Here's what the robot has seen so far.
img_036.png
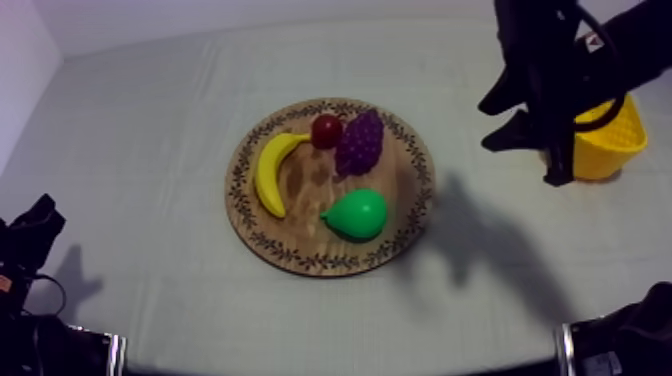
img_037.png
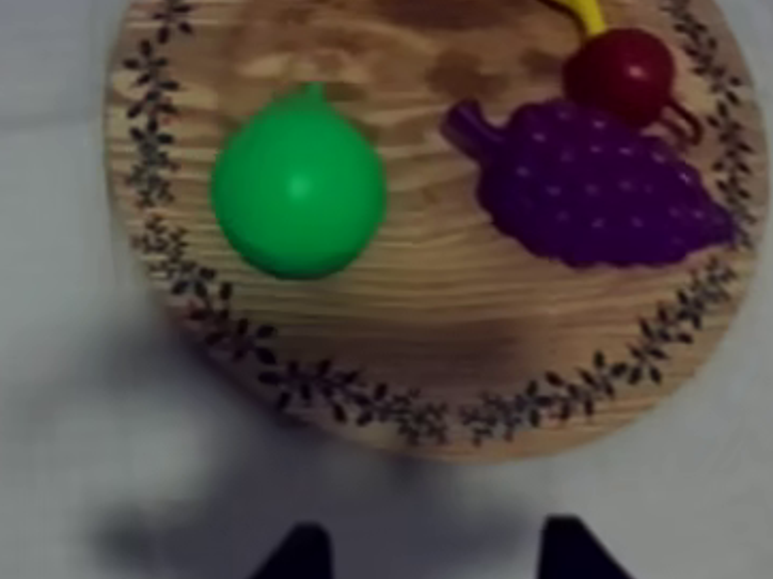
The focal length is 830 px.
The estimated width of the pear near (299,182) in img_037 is 60 mm.
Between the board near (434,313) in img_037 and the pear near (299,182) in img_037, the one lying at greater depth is the board.
